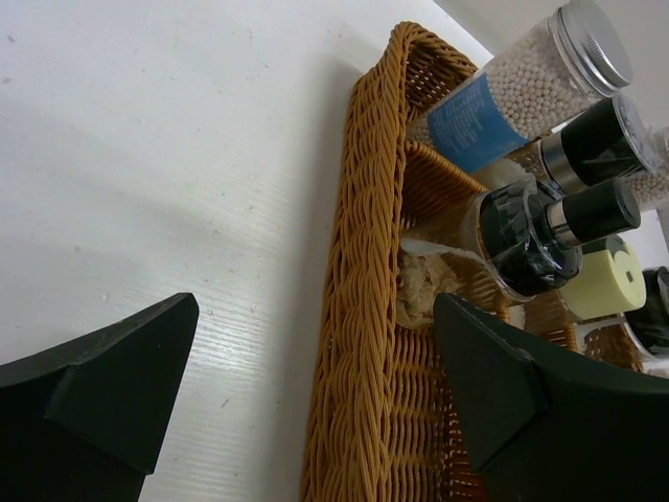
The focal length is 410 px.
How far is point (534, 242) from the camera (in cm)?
18.7
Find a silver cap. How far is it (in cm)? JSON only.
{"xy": [589, 39], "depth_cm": 21.0}
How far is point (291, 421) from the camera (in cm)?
21.6
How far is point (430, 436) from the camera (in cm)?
25.7
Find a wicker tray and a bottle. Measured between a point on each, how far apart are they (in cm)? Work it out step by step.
Wicker tray: pixel (384, 441), depth ≈ 17.6 cm
Bottle: pixel (509, 241), depth ≈ 19.2 cm
Difference across the image ≈ 10.7 cm
Depth difference = 19.2 - 17.6 = 1.6 cm
Straight-line distance = sqrt(difference across the image^2 + depth difference^2) = sqrt(10.7^2 + 1.6^2) = 10.8 cm
